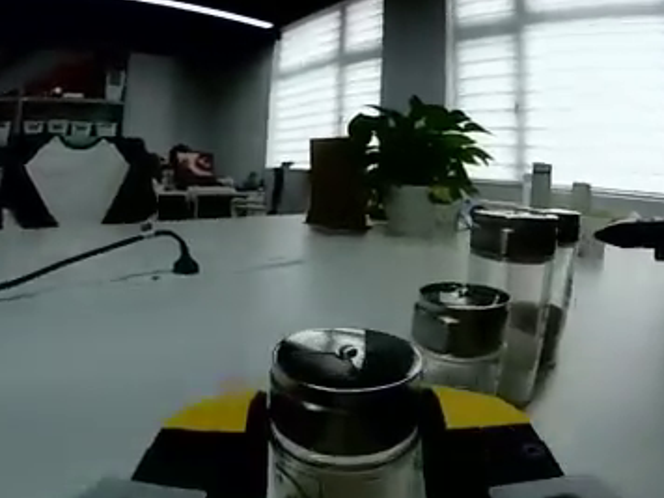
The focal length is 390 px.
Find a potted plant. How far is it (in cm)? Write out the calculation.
Pixel: (416, 150)
Endpoints: (367, 180), (482, 149)
Size in pixels = √((482 − 367)² + (180 − 149)²) = 119 px
Actual size ≈ 31.6 cm
Depth = focal length × actual size ÷ size in pixels = 390 × 31.6 ÷ 119 = 103.6 cm
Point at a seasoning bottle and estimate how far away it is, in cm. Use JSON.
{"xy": [457, 325], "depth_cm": 15.5}
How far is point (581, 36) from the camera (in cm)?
195.4
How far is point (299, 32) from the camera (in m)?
3.995
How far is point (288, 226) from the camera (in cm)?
107.4
